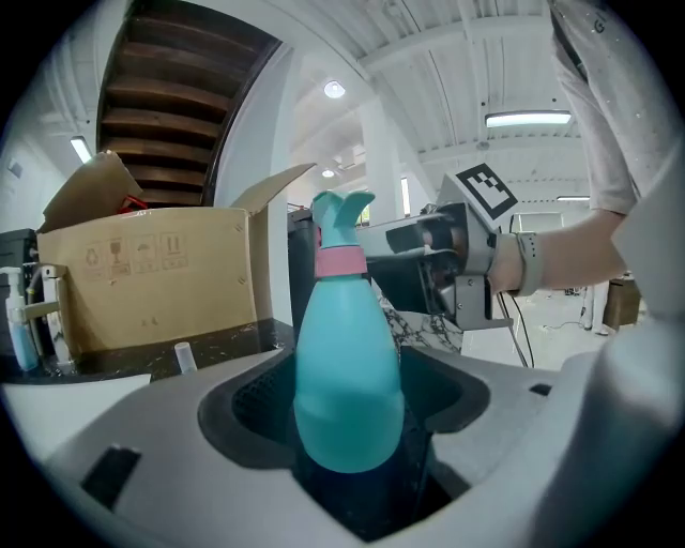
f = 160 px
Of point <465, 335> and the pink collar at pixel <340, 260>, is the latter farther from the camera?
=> Nope.
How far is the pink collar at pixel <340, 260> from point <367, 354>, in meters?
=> About 0.047m.
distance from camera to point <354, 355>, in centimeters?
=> About 6.9cm.
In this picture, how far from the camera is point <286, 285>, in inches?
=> About 26.9in.
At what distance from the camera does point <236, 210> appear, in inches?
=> About 12.1in.
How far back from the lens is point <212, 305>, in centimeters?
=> About 29.8cm.
